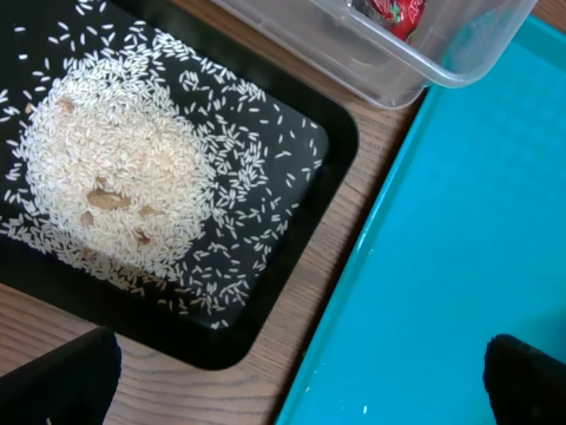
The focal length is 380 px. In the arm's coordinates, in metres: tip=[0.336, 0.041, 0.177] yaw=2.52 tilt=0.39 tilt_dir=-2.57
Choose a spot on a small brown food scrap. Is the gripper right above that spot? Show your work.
Small brown food scrap: pixel (105, 200)
Going straight down, the gripper lands at: (264, 236)
Error right in the image ≈ -0.105 m
Error up in the image ≈ 0.026 m
Image right, in the arm's axes = (cos(yaw), sin(yaw)) = (cos(2.52), sin(2.52)) = (-0.813, 0.582)
Image up, in the arm's axes = (-sin(yaw), cos(yaw)) = (-0.582, -0.813)
Move = error right × image right + error up × image up = -0.105 × (-0.813, 0.582) + 0.026 × (-0.582, -0.813) = (0.070, -0.082) m
Goal = tip + move = (0.336, 0.041) + (0.070, -0.082) = (0.406, -0.041) m
Length of the move = √(0.070² + (-0.082)²) = 0.108 m
Lined up (within 0.02 m)? 0.108 ≥ 0.02, so no
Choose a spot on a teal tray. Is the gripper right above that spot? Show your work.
Teal tray: pixel (519, 242)
Going straight down, the gripper lands at: (264, 236)
Error right in the image ≈ 0.199 m
Error up in the image ≈ -0.007 m
Image right, in the arm's axes = (cos(yaw), sin(yaw)) = (cos(2.52), sin(2.52)) = (-0.813, 0.582)
Image up, in the arm's axes = (-sin(yaw), cos(yaw)) = (-0.582, -0.813)
Move = error right × image right + error up × image up = 0.199 × (-0.813, 0.582) + (-0.007) × (-0.582, -0.813) = (-0.158, 0.122) m
Goal = tip + move = (0.336, 0.041) + (-0.158, 0.122) = (0.178, 0.163) m
Length of the move = √((-0.158)² + 0.122²) = 0.200 m
Lined up (within 0.02 m)? 0.200 ≥ 0.02, so no
